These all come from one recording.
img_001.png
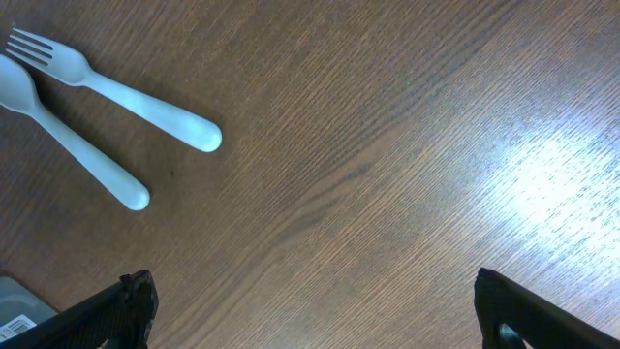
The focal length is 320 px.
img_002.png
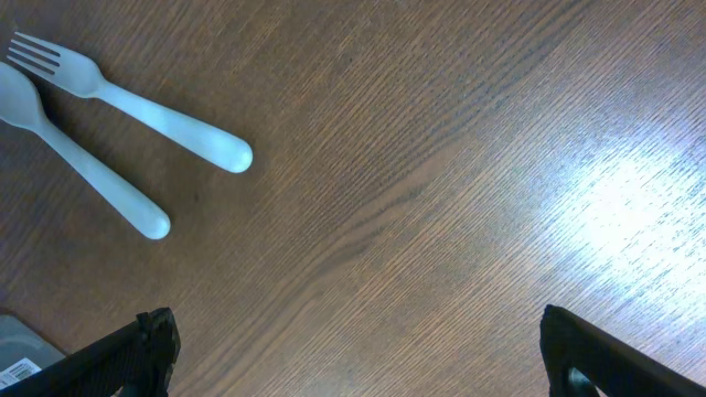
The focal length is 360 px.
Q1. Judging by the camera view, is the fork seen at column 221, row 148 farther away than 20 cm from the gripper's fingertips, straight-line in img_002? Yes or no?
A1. no

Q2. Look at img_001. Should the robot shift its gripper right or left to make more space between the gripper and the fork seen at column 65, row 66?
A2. right

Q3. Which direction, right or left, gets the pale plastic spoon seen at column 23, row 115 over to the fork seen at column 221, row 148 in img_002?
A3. right

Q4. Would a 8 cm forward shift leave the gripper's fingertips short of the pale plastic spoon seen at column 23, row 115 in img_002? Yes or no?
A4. yes

